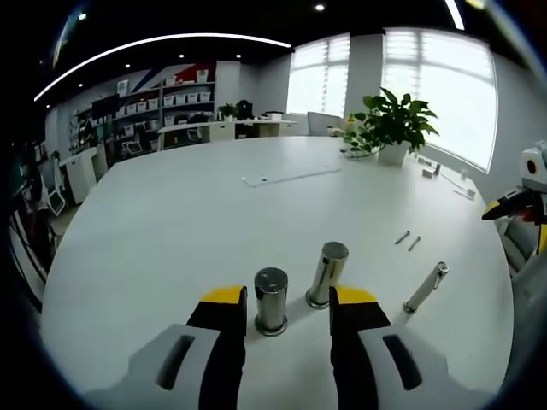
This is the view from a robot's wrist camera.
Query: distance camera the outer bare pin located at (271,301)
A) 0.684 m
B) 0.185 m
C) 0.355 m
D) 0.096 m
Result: D
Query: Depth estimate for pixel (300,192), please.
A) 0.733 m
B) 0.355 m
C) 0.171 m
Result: B
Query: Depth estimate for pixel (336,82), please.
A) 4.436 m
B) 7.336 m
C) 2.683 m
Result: C
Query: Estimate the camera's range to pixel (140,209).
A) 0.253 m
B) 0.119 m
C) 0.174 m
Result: A
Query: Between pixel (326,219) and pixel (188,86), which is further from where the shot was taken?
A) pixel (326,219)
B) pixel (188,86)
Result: B
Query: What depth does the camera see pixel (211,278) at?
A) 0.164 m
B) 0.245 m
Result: A
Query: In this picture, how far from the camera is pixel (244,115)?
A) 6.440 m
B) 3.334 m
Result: B
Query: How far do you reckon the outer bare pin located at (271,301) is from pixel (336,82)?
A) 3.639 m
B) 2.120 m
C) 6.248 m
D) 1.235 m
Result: A
